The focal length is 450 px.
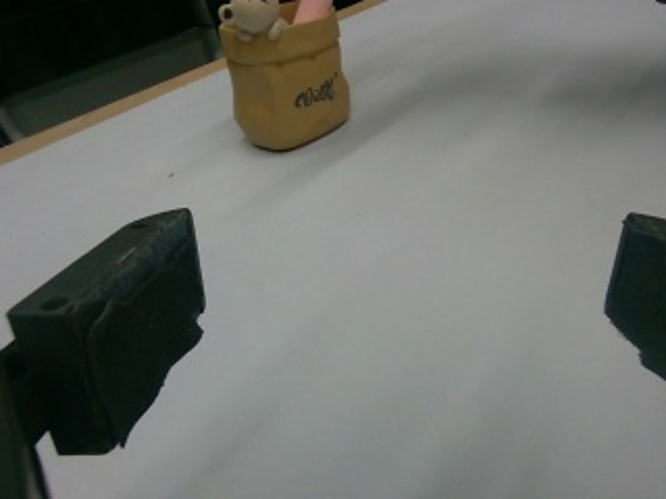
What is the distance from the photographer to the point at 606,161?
25.5 cm

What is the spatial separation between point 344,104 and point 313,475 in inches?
10.07

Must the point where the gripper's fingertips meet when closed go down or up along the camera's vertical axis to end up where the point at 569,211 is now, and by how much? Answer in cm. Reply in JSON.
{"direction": "up", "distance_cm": 2.2}

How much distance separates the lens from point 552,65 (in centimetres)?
37.1

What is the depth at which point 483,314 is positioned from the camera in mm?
185

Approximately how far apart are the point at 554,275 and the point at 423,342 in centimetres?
6.9

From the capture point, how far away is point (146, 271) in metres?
0.081

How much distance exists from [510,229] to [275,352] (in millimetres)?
129

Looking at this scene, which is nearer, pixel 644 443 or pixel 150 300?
pixel 150 300

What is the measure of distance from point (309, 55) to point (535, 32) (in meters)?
0.281

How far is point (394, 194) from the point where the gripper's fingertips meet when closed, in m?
0.156

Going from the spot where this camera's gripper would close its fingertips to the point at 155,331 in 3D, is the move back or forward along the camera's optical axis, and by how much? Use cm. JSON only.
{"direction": "back", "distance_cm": 2.8}

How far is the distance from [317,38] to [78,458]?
253 mm

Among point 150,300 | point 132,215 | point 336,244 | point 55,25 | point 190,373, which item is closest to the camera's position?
point 150,300

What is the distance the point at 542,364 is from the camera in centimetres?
16.3

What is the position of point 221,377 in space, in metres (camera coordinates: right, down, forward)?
(-0.044, 0.051, 0.185)

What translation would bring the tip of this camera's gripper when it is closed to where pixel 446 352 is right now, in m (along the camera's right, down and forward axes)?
(0.025, 0.039, 0.064)

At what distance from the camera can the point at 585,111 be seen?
30.4 centimetres

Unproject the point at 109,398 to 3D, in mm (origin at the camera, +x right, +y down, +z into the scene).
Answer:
(-34, 23, 71)

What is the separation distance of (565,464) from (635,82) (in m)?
0.317

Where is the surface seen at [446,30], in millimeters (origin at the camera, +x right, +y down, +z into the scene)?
(123, -238, 479)

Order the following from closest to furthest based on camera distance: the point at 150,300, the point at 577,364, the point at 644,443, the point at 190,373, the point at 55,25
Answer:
the point at 150,300, the point at 644,443, the point at 577,364, the point at 190,373, the point at 55,25

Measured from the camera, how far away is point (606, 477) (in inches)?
5.11

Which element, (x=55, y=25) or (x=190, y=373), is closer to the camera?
(x=190, y=373)

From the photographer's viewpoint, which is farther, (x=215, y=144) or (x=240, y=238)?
(x=215, y=144)

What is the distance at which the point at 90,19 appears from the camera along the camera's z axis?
1.566m

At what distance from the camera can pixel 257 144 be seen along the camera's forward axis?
0.328m
